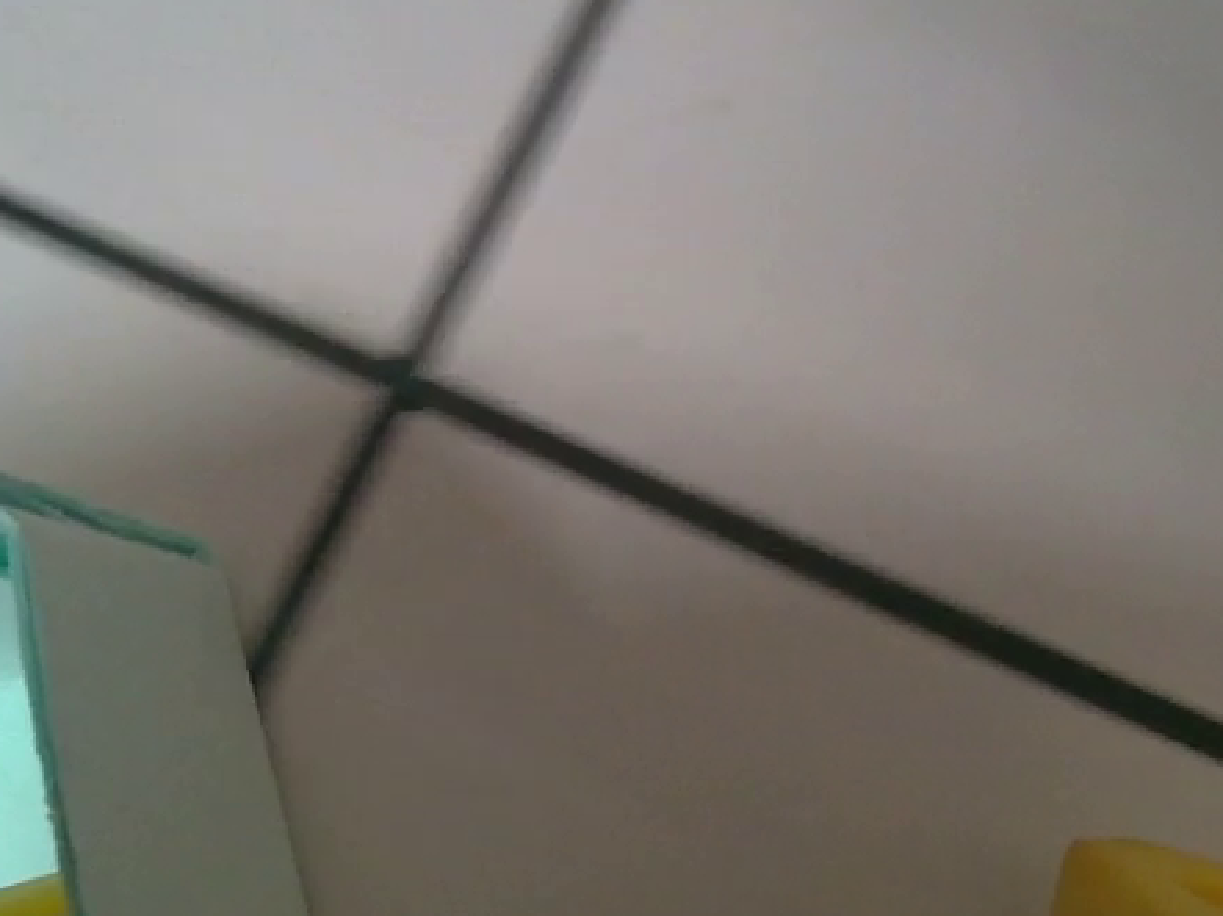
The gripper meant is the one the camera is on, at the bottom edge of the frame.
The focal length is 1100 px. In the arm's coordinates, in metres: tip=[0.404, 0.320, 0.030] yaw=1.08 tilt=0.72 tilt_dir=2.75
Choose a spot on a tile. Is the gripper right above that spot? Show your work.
Tile: pixel (997, 217)
Going straight down, the gripper lands at: (636, 891)
Error right in the image ≈ 0.041 m
Error up in the image ≈ 0.070 m
Image right, in the arm's axes = (cos(yaw), sin(yaw)) = (cos(1.08), sin(1.08)) = (0.471, 0.882)
Image up, in the arm's axes = (-sin(yaw), cos(yaw)) = (-0.882, 0.471)
Move = error right * image right + error up * image up = 0.041 * (0.471, 0.882) + 0.070 * (-0.882, 0.471) = (-0.042, 0.069) m
New position = tip + move = (0.404, 0.320) + (-0.042, 0.069) = (0.362, 0.389) m
Distance to move = sqrt((-0.042)^2 + 0.069^2) = 0.081 m
Lined up (within 0.02 m)? 0.081 >= 0.02, so no
